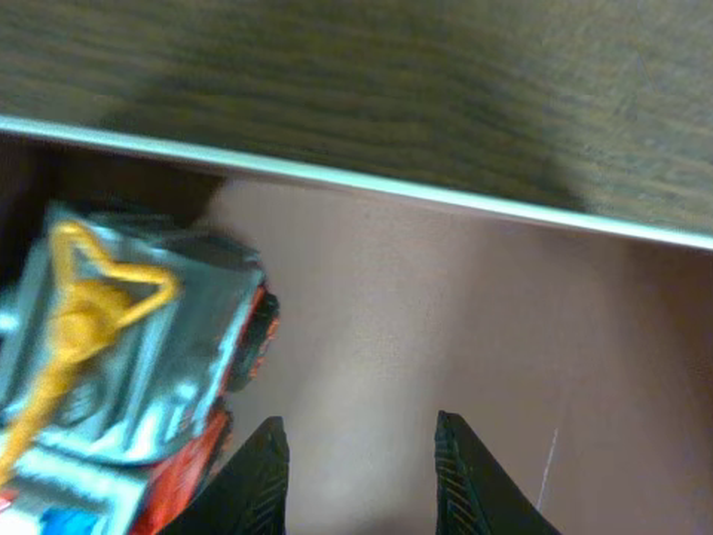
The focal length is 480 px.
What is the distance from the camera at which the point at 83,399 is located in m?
0.097

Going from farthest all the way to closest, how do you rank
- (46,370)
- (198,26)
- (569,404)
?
1. (569,404)
2. (198,26)
3. (46,370)

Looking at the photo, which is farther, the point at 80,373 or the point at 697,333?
the point at 697,333

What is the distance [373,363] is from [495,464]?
0.102 metres

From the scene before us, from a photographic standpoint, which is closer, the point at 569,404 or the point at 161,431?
the point at 161,431

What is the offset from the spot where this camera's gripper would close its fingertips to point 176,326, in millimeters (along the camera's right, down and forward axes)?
(-37, -22, 8)

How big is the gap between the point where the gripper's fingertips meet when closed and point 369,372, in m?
0.079

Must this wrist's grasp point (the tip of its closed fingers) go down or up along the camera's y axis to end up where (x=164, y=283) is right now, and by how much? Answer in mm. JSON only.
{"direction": "up", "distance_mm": 31}

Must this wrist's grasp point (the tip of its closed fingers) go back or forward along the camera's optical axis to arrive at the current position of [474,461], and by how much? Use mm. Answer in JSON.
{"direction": "back", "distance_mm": 21}

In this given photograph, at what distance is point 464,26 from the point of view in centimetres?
16.1

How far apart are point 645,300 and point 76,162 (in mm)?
206

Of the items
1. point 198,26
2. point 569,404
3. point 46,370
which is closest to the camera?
point 46,370

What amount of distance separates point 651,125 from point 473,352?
0.100 metres

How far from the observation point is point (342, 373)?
6.83 inches

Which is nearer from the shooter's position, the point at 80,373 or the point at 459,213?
the point at 80,373

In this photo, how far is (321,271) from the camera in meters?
0.168

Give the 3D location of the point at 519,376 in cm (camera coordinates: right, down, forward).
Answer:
(5.9, 4.0, 17.7)

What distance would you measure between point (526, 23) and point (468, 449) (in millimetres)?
145

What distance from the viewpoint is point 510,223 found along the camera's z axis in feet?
0.552

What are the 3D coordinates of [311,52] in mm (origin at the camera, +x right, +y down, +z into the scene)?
(-15, -72, 160)

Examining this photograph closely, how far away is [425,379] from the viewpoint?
17.5 centimetres

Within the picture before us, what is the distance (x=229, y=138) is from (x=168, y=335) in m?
0.084

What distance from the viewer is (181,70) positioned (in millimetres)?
159

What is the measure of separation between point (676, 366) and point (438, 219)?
10.5cm

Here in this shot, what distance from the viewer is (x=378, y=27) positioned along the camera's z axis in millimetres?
159

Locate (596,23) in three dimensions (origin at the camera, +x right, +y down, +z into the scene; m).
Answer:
(0.081, -0.082, 0.162)

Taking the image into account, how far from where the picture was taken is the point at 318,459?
17.7 centimetres
